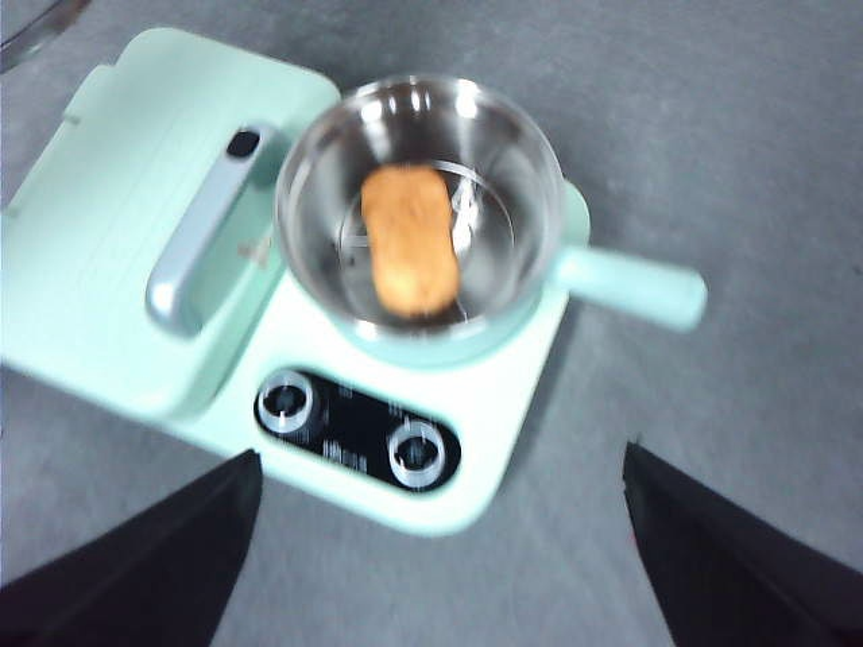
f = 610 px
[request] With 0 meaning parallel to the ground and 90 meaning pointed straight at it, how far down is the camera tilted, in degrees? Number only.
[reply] 73
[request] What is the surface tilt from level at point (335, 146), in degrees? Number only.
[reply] 55
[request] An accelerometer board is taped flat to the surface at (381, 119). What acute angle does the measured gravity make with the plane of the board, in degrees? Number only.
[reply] 34
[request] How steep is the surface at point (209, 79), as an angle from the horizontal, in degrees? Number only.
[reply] 3
